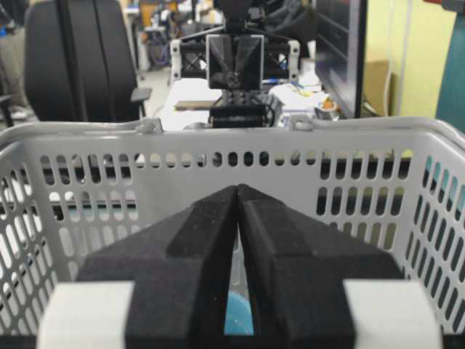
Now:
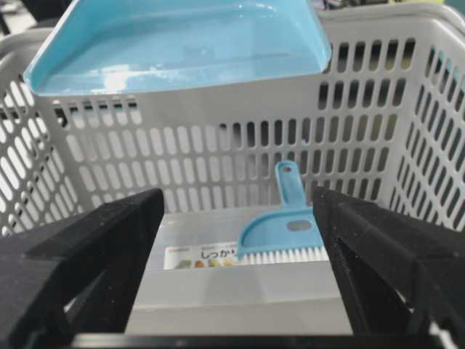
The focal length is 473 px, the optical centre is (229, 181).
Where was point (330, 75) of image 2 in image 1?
[329, 181]
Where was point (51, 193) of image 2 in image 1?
[36, 287]
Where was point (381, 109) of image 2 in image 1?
[379, 217]
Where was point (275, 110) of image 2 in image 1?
hidden
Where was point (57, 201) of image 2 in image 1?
[40, 296]
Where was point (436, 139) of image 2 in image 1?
[437, 249]
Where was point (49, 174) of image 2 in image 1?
[36, 267]
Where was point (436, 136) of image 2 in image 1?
[437, 246]
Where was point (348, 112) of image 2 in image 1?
[346, 219]
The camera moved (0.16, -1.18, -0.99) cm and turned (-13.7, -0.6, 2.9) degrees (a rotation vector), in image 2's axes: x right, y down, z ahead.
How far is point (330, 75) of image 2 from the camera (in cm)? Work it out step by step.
Same point in image 1: (329, 181)
Lens distortion: small
Corrected for the turn = (329, 181) rotated by (13.7, 0.6, -2.9) degrees = (334, 60)
Parallax in y = 60 − 75 = -15 px
Pixels from centre = 60 − 181 = -121 px
Depth = (focal length × move down − pixels from centre × move ahead) ÷ parallax = (473 × (-1.18) − (-121) × (-0.99)) ÷ (-15) = (-558.14 − 119.79) ÷ (-15) = -677.93 ÷ (-15) = 45.2 cm
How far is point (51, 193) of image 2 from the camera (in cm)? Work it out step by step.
Same point in image 1: (36, 287)
Lens distortion: small
Corrected for the turn = (36, 287) rotated by (13.7, 0.6, -2.9) degrees = (49, 181)
Parallax in y = 181 − 193 = -12 px
Pixels from centre = 181 − 181 = 0 px
Depth = (focal length × move down − pixels from centre × move ahead) ÷ parallax = (473 × (-1.18) − 0 × (-0.99)) ÷ (-12) = (-558.14 − 0) ÷ (-12) = -558.14 ÷ (-12) = 46.5 cm
